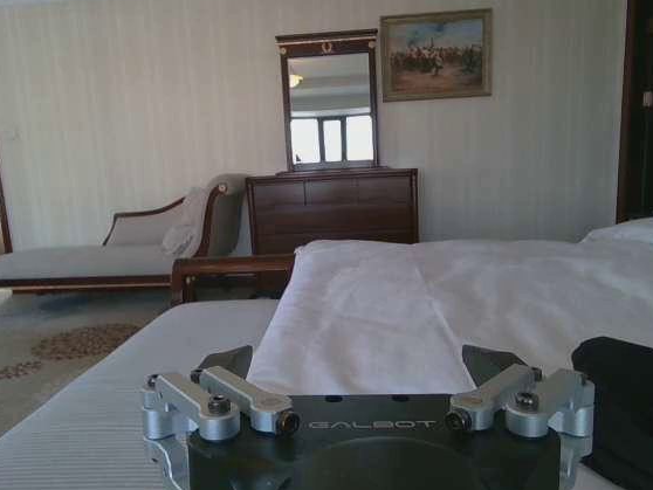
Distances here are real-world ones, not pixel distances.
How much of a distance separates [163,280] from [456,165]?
2203 mm

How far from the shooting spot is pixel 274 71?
133.02 inches

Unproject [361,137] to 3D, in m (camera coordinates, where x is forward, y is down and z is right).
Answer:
(3.389, -0.790, 0.252)

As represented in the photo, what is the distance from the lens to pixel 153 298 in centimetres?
332.1

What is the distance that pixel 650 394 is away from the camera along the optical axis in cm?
40.9

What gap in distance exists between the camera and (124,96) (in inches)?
136.33

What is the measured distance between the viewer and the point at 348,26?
330.1cm

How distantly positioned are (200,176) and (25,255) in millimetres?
1319

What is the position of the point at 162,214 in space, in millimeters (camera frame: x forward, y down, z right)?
(3455, -227, -1227)

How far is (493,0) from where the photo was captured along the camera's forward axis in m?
3.212

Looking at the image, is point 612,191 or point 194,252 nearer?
point 194,252

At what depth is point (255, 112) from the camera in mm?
3431

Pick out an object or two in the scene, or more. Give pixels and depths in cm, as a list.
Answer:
- shirt [647,418]: 38.2 cm

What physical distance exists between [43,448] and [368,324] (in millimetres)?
583

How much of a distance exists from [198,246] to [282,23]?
1729 millimetres

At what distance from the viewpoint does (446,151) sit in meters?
3.394

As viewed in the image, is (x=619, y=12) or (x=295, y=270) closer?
(x=295, y=270)

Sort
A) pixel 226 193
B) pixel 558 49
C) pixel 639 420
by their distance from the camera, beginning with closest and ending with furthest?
1. pixel 639 420
2. pixel 226 193
3. pixel 558 49
